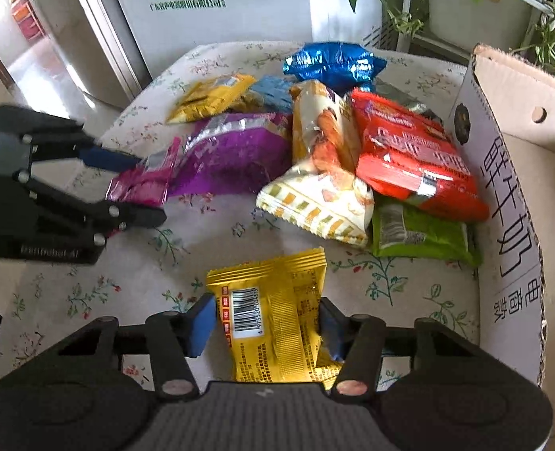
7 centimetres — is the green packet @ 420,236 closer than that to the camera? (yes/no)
no
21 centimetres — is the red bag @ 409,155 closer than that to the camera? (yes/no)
yes
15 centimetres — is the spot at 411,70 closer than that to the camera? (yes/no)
no
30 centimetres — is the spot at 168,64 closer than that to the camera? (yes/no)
no
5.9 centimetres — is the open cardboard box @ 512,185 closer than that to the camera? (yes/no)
no
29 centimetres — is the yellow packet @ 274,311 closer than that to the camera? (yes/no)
yes
